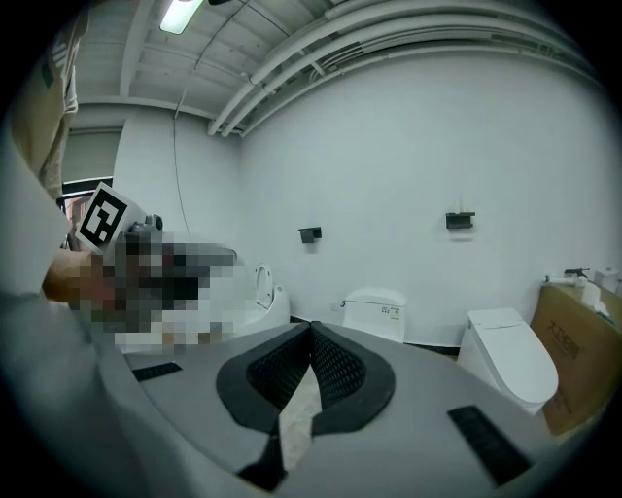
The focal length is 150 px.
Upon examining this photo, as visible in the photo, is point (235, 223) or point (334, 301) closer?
point (334, 301)

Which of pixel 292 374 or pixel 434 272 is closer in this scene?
pixel 292 374

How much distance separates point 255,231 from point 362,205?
1.357m

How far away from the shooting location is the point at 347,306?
906mm

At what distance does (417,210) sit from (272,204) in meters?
1.368

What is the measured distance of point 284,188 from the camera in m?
1.426

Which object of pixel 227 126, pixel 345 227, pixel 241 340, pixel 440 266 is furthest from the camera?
pixel 227 126

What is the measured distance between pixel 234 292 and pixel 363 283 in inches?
61.72

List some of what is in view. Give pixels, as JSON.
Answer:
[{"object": "lit tube lamp", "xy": [182, 14]}]

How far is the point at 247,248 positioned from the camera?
1926mm

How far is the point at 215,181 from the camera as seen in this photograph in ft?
5.011

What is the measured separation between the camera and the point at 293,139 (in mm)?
1256

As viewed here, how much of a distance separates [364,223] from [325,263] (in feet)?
1.627

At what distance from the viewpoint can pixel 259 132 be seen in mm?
1495

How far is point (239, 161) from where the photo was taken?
1773 mm

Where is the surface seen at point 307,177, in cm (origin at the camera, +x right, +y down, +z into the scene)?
(-4.2, -67.6, 125.4)

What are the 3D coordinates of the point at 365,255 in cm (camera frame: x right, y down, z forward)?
(41.7, 2.8, 110.2)

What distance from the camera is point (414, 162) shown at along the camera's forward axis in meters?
0.783
